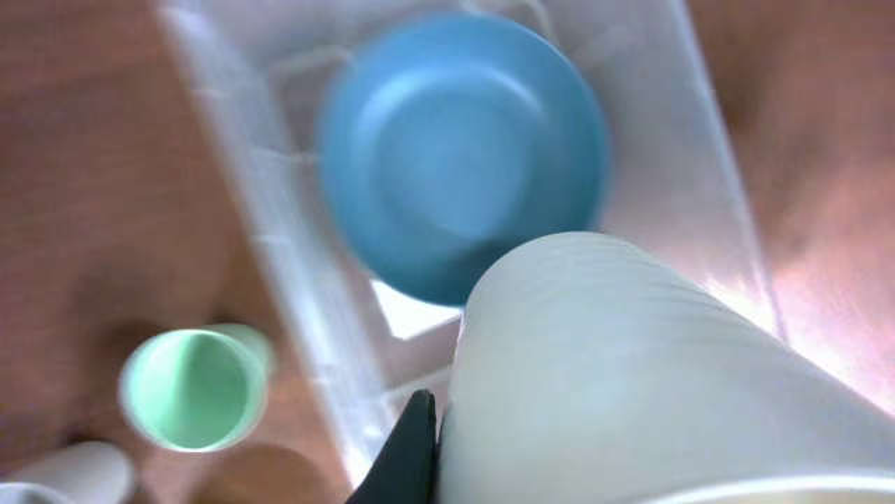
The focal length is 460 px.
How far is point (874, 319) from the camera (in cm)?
45.1
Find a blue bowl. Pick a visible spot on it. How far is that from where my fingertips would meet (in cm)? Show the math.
Where the fingertips would meet: pixel (444, 414), depth ~ 9.5 cm
Blue bowl: pixel (464, 139), depth ~ 35.9 cm
Forward = object depth - fingertip depth = 35.9 - 9.5 = 26.4 cm
Right of the fingertips ~ 1.4 cm
Down from the fingertips ~ -12.4 cm
Distance = sqrt(forward**2 + right**2 + down**2) = sqrt(26.4**2 + 1.4**2 + (-12.4)**2) = 29.2 cm
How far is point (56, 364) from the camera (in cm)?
34.7
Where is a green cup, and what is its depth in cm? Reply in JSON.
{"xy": [197, 371], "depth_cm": 35.2}
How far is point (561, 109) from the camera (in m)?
0.332
